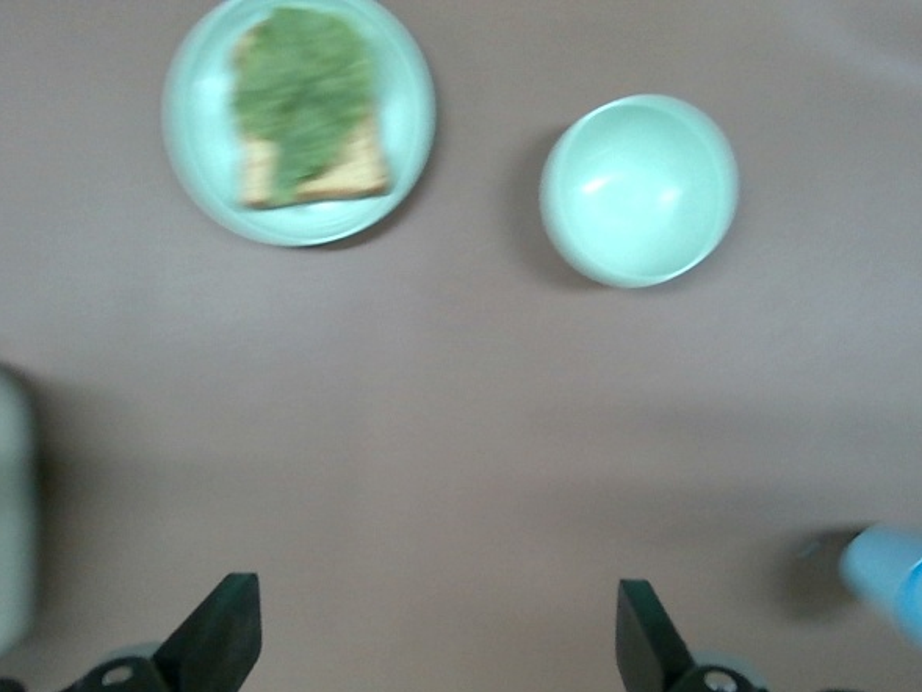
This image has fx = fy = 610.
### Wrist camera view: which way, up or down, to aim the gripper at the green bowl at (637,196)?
up

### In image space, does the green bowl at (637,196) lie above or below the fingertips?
above

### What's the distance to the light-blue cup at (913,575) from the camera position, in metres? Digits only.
0.437

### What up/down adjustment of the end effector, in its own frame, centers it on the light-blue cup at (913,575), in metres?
down: 0.102

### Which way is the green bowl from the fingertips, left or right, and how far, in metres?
right: 0.138

